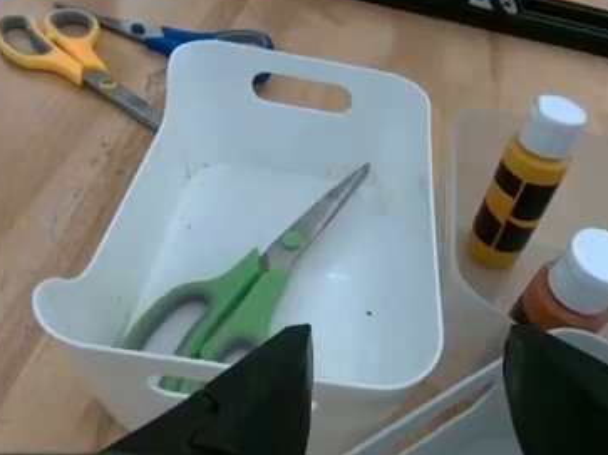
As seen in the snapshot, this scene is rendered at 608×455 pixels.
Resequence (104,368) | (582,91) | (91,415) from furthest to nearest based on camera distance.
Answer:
(582,91), (91,415), (104,368)

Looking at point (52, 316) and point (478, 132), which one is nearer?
point (52, 316)

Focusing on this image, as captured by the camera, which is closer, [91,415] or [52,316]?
[52,316]

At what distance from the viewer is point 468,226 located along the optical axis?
0.336 meters

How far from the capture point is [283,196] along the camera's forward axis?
333 mm

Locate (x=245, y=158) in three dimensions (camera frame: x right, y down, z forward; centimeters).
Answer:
(-3.5, -4.3, 34.4)

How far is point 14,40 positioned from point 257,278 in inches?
11.20

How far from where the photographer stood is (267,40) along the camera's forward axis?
45.9 cm

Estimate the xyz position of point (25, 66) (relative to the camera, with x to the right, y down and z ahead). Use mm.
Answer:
(-193, -112, 402)

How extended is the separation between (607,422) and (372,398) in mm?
115

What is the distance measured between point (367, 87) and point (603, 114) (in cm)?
27.7

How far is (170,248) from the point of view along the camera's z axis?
11.64 inches

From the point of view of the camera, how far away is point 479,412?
0.676 feet

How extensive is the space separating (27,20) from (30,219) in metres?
0.203

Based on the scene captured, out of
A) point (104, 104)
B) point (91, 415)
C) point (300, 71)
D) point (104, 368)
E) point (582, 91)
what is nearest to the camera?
point (104, 368)

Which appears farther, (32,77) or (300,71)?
(32,77)

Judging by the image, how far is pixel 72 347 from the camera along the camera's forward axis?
17.1cm

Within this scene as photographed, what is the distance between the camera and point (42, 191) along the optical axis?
0.323 m

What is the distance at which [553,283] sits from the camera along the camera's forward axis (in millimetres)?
201

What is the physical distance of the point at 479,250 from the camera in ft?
1.020

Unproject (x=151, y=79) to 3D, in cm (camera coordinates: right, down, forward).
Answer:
(-11.0, -10.8, 41.4)

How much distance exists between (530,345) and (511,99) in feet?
1.359

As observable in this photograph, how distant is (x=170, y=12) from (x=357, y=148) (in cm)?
25.5
